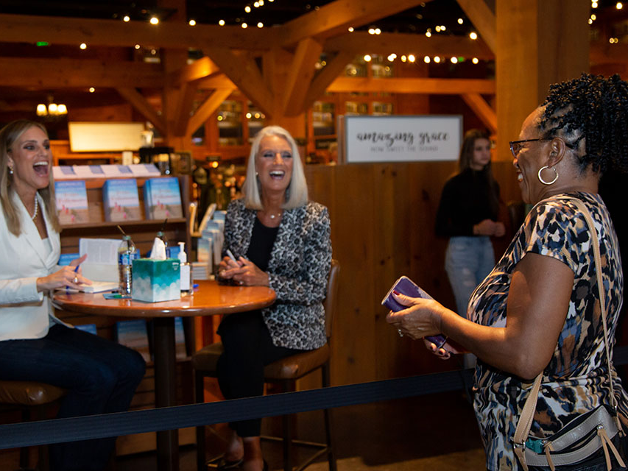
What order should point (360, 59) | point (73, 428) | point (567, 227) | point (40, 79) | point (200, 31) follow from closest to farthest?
1. point (567, 227)
2. point (73, 428)
3. point (200, 31)
4. point (40, 79)
5. point (360, 59)

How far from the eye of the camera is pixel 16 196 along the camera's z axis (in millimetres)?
2844

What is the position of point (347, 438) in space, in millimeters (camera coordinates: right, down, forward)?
(175, 1051, 3603)

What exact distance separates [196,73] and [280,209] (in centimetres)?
852

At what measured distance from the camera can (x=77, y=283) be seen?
2.77 meters

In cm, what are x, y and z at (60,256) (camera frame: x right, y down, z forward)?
(-131, 11, 358)

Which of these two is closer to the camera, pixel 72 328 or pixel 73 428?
pixel 73 428

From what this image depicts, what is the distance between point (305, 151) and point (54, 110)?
4808 mm

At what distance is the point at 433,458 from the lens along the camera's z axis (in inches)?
131

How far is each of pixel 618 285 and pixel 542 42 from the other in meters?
2.95

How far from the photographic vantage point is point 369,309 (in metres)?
4.17

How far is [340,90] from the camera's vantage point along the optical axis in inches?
517

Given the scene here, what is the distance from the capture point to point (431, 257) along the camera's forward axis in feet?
14.2

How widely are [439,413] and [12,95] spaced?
12.3 metres

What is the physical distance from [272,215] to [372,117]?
1.17 meters

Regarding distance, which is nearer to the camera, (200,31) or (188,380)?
(188,380)

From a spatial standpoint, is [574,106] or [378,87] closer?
[574,106]

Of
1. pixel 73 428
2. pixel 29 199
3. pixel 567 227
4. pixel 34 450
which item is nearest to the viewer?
pixel 567 227

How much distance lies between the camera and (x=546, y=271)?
1.37 m

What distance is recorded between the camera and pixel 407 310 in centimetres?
162

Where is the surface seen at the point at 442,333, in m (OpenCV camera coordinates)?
(0.30, 0.23, 1.61)

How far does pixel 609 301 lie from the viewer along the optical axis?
145 centimetres

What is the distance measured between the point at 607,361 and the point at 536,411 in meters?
0.20
